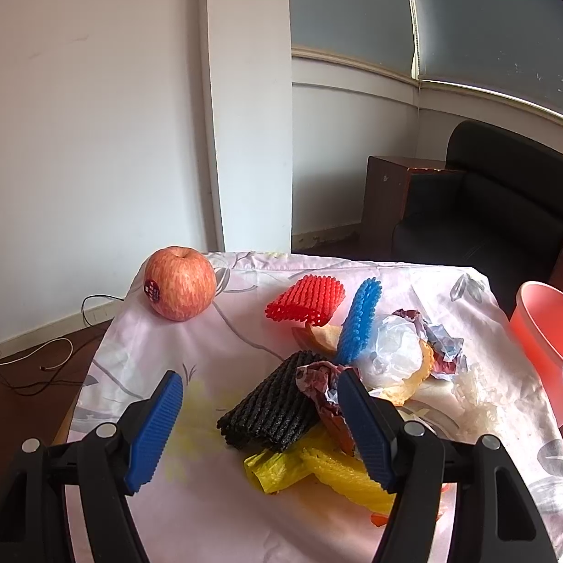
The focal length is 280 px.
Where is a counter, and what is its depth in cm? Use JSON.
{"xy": [218, 532], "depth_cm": 14.2}
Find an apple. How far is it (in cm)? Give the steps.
Location: (180, 284)
Edge pixels: (162, 248), (196, 316)
Span in pixels = √((196 − 162)² + (316 − 248)²) = 76 px
Physical span ≈ 8.1 cm
Depth = focal length × physical span ÷ span in pixels = 280 × 8.1 ÷ 76 = 29.8 cm
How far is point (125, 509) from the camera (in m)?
0.047
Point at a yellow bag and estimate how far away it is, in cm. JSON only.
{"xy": [287, 466], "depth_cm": 15.4}
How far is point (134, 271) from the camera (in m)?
1.003
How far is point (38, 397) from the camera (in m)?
0.757
